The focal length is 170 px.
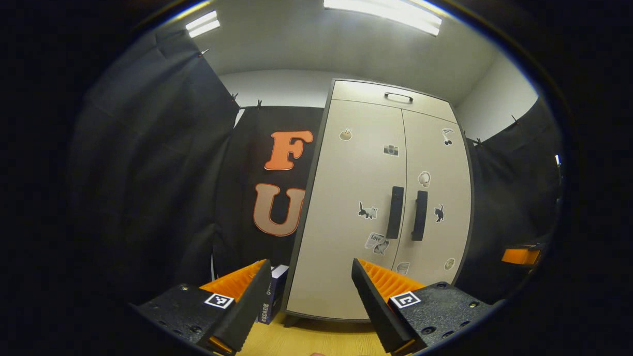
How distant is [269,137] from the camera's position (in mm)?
995

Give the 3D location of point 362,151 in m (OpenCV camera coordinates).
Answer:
(0.123, -0.079, 0.424)

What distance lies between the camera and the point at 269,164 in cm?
93.7

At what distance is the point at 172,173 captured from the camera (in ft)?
1.59

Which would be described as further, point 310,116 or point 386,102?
point 310,116

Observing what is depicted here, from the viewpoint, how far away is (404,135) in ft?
1.40

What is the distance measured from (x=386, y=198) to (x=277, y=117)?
3.155 ft

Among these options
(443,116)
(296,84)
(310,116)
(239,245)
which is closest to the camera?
(443,116)

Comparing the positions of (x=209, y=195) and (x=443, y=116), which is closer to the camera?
(x=443, y=116)

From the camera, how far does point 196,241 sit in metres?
0.59

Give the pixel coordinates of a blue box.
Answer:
[273, 298]

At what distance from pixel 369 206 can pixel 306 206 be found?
0.15m

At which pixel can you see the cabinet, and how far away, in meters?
(382,209), 0.372 meters

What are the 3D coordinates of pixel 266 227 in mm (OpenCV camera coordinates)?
(-279, 312, 853)

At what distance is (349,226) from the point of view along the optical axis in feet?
1.22

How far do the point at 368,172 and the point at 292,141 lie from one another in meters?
0.68

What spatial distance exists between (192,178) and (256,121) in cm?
65.0

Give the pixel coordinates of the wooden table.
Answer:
(314, 344)

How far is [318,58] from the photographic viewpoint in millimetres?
1618

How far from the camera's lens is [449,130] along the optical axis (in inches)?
16.28
